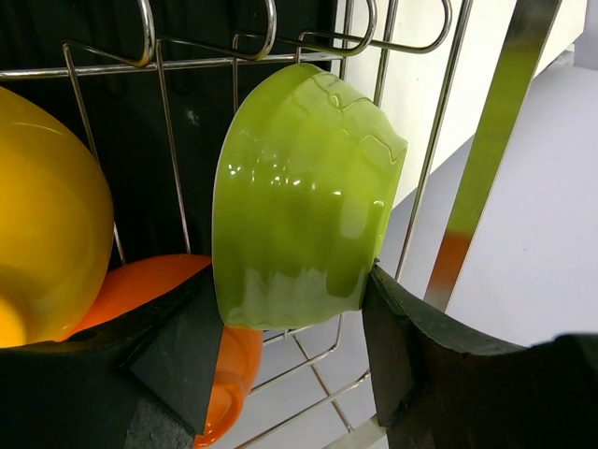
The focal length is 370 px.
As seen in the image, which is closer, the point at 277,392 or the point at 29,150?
the point at 29,150

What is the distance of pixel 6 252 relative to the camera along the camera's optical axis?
0.094 meters

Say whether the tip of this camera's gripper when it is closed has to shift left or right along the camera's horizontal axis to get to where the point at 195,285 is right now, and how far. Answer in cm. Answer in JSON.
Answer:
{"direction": "left", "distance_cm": 2.8}

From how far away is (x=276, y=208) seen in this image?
0.104 m

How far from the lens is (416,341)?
7.3 cm

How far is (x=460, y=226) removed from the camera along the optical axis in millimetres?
159

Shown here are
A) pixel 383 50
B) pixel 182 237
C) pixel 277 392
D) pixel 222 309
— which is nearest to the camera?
pixel 222 309

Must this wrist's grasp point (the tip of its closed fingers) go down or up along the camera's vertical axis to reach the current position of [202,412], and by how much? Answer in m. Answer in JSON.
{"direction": "down", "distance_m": 0.039}

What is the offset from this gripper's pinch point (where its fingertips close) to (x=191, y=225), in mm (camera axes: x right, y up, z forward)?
(-65, 16, 73)

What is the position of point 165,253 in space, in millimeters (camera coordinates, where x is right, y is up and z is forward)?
(-86, -19, 225)

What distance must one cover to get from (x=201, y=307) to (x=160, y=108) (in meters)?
0.116

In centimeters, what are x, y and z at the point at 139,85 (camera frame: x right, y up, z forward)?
(-7.8, 6.4, 17.1)

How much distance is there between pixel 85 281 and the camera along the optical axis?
12.3 cm

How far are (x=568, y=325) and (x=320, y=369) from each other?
0.195 m

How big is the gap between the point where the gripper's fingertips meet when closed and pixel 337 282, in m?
0.035

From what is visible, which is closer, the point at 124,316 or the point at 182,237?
the point at 124,316

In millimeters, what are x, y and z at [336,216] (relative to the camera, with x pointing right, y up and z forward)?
(9, 2, 108)

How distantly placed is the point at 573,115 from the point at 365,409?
360mm

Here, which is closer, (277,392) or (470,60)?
(277,392)

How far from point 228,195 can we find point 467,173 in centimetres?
10.0

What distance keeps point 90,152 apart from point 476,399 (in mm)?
146

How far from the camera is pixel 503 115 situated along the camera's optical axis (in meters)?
0.130

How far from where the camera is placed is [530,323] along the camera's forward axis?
0.294m

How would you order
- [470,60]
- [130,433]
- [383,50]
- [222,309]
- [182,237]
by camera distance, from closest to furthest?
[130,433] < [222,309] < [383,50] < [182,237] < [470,60]

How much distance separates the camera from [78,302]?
0.402 feet

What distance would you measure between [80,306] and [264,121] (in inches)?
3.54

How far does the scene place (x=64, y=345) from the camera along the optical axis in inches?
2.54
